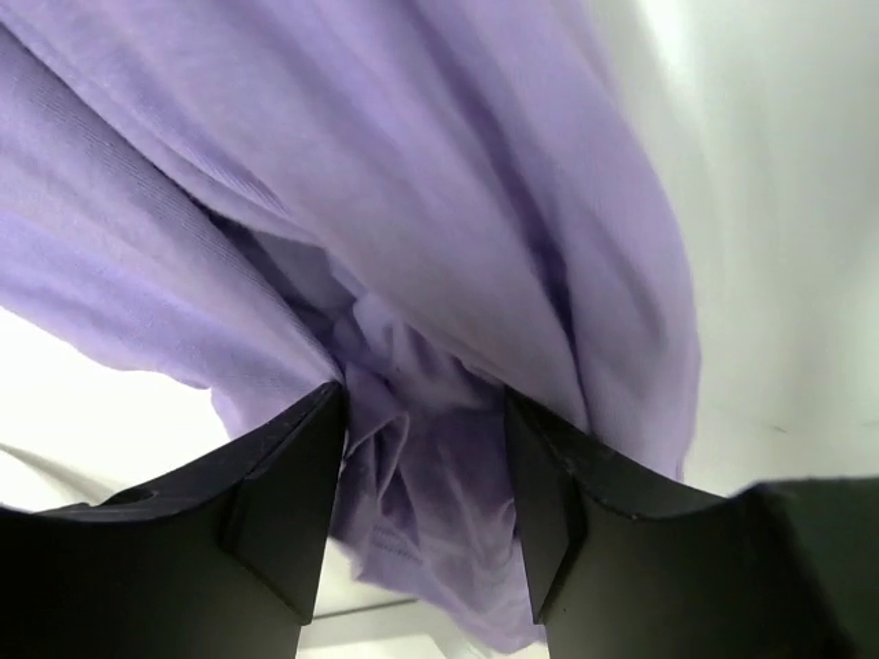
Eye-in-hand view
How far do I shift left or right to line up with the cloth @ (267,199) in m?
Left by 0.04 m.
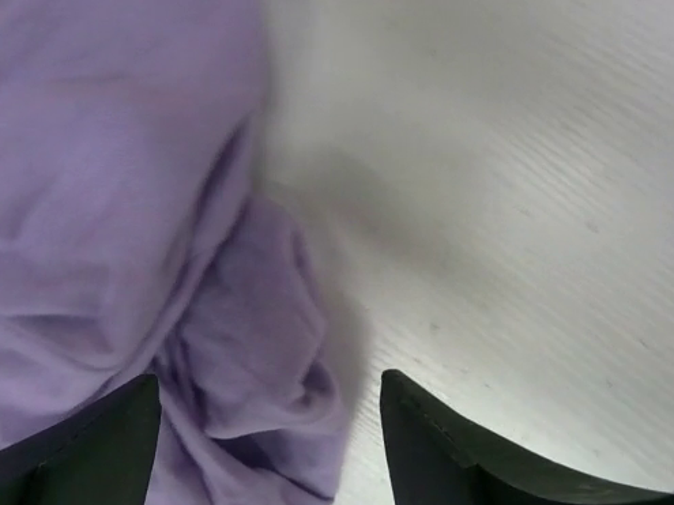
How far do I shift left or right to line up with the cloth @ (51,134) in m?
Left by 0.06 m.
